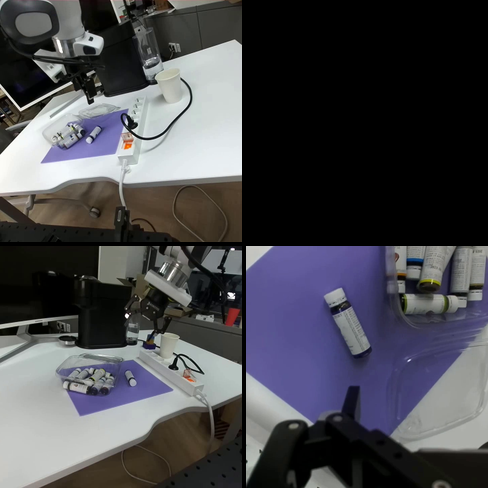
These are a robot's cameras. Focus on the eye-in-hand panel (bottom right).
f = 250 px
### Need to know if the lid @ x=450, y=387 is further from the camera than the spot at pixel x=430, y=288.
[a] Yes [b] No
a

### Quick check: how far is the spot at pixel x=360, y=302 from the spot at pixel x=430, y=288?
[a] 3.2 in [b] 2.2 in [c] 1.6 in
a

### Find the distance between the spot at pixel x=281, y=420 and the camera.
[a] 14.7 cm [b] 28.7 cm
b

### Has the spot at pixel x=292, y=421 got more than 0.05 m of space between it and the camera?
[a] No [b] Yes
b

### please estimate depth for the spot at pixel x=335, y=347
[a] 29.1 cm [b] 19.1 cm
a

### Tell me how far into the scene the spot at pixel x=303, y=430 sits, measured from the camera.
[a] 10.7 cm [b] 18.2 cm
a

